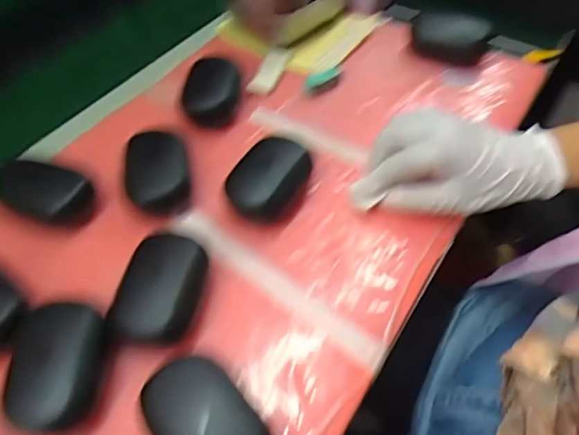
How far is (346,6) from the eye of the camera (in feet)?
1.712

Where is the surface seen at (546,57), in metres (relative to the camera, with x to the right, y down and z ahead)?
(0.286, -0.177, 0.492)

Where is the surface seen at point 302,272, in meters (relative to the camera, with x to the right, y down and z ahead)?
(0.010, 0.042, 0.337)

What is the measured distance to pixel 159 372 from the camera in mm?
266

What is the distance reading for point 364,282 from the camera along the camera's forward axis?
1.092 ft

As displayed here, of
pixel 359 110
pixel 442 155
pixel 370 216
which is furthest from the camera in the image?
pixel 359 110

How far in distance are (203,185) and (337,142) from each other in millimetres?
131

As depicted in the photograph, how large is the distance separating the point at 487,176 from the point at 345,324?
0.149 meters

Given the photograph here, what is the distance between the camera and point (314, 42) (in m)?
0.496

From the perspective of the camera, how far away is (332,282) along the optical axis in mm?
333

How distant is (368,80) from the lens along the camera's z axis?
0.453 m

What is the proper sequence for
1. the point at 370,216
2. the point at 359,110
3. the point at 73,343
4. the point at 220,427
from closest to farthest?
the point at 220,427 → the point at 73,343 → the point at 370,216 → the point at 359,110

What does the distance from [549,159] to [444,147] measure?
0.247 ft

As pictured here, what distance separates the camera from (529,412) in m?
0.251

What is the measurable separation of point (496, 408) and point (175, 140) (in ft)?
1.079

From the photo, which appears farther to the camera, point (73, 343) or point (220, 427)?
point (73, 343)

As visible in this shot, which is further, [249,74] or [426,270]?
[249,74]

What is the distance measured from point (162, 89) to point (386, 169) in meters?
0.243

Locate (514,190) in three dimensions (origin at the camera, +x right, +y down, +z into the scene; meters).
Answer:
(0.167, -0.020, 0.329)

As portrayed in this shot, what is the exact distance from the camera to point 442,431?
34.2 centimetres

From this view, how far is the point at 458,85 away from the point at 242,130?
9.04 inches

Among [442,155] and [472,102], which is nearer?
[442,155]

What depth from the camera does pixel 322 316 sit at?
31.5 centimetres
